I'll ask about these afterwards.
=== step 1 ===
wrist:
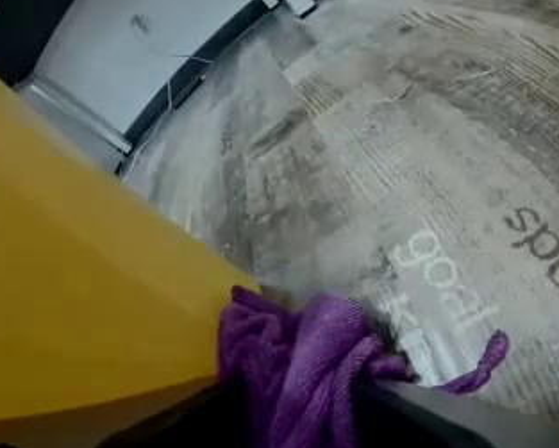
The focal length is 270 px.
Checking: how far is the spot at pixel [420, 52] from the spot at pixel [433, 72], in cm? Approximately 4.6 centimetres.
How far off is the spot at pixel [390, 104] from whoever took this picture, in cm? Estimated at 20.8 centimetres.
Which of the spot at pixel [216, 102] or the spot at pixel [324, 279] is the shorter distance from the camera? The spot at pixel [324, 279] is nearer.
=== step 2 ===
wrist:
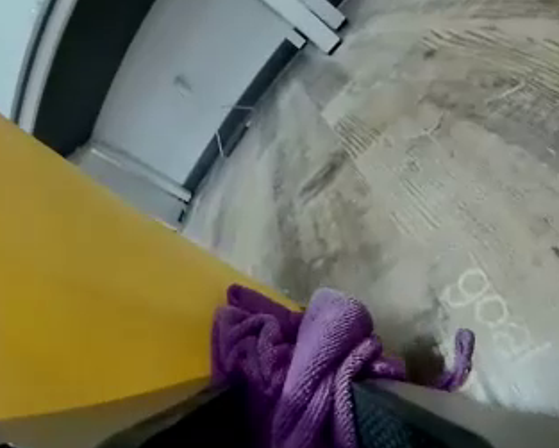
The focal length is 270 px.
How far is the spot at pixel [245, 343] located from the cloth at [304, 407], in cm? roughly 3.6 centimetres
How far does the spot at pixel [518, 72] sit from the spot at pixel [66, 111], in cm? approx 136.6 centimetres
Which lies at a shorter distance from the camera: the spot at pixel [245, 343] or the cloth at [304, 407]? It looks like the cloth at [304, 407] is nearer.
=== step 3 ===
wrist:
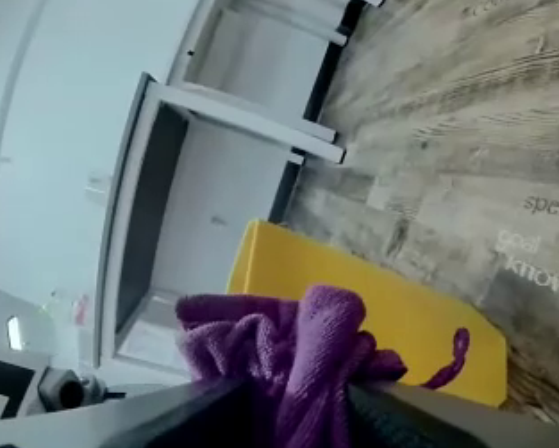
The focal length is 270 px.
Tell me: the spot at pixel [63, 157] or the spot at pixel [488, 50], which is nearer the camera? It looks like the spot at pixel [488, 50] is nearer.
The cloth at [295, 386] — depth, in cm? 8.6 centimetres.
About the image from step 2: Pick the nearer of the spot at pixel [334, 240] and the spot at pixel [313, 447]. The spot at pixel [313, 447] is closer to the camera.
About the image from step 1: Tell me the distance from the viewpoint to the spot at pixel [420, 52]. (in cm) Its depth is about 22.0 centimetres.
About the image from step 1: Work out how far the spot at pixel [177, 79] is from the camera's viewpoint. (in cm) Estimated at 129.6 centimetres.
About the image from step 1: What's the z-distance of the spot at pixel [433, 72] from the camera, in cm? Around 19.4 centimetres.
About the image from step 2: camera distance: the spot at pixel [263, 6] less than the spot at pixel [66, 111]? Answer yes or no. no
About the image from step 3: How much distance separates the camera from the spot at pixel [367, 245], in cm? 60.2 centimetres or so.
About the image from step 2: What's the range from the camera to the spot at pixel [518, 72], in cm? That's 14.7 centimetres.
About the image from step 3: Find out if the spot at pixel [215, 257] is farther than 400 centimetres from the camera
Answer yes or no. no
